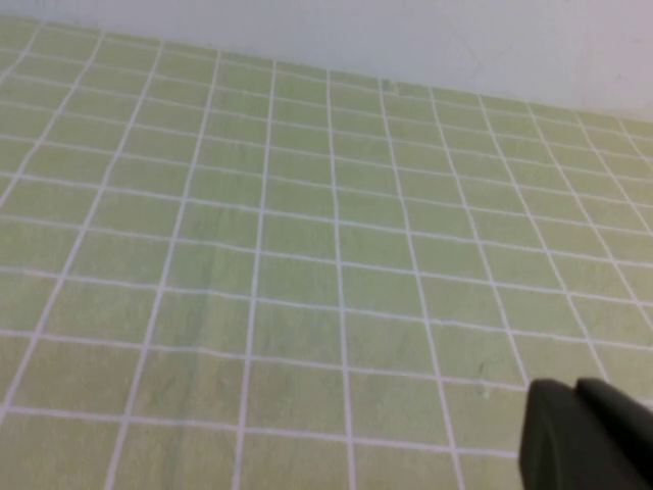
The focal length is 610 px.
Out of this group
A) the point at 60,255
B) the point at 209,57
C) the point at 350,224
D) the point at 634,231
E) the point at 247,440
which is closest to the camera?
the point at 247,440

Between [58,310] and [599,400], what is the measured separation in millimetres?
264

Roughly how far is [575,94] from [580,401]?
0.575m

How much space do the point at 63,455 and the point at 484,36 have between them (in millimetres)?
486

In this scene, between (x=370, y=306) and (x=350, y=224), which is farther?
(x=350, y=224)

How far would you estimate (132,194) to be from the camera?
37.7 cm

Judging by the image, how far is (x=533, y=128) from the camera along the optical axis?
562 mm

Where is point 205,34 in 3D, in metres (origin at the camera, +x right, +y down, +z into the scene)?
(-0.102, -0.199, 0.541)

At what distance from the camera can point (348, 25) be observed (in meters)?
0.541

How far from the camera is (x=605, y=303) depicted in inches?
15.16

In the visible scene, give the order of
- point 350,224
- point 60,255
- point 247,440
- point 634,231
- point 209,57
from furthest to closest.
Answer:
point 209,57, point 634,231, point 350,224, point 60,255, point 247,440

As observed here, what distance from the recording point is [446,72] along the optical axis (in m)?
0.577

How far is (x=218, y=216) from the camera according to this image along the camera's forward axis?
37.7cm

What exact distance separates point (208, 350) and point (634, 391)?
22.6 cm

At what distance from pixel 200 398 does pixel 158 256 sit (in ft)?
0.320

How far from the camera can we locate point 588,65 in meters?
0.580

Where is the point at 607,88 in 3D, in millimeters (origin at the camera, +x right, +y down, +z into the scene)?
(276, -168, 598)

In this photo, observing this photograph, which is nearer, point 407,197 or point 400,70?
point 407,197

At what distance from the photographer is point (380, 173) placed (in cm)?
45.3

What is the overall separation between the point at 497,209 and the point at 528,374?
155mm

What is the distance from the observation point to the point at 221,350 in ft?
0.977

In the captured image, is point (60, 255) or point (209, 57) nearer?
point (60, 255)

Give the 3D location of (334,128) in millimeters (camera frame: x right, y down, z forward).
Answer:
(10, -107, 490)
